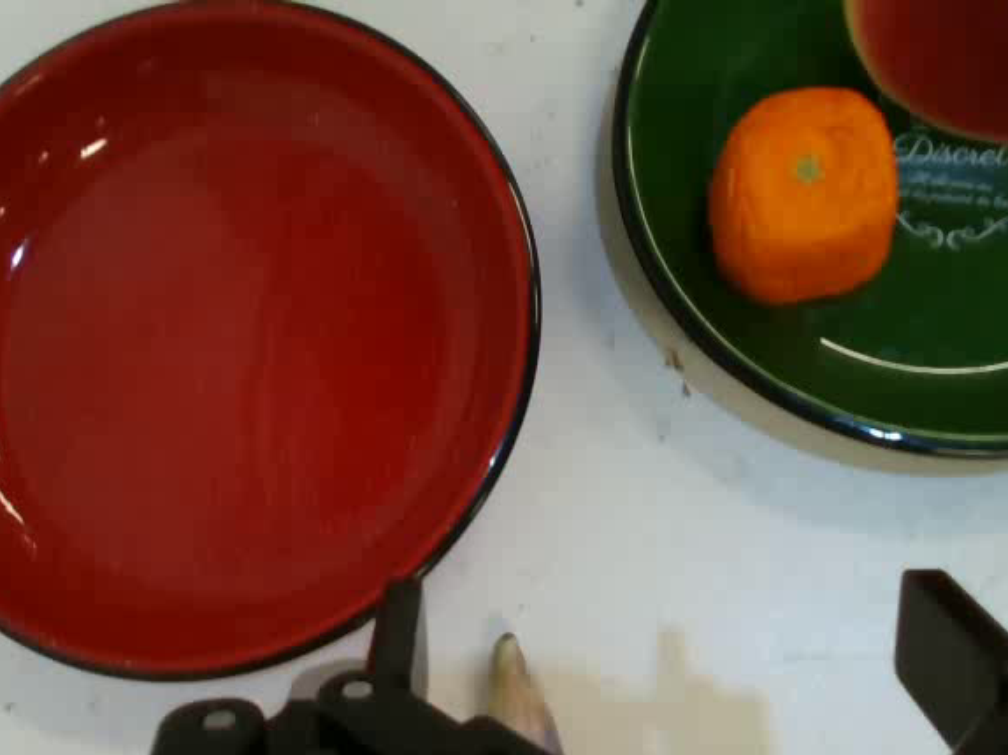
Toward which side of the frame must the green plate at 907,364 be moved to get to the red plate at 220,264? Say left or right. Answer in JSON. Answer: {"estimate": "left"}
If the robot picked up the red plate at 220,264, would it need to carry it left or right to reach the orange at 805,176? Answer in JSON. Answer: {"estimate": "right"}
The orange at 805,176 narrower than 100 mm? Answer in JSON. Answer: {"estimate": true}
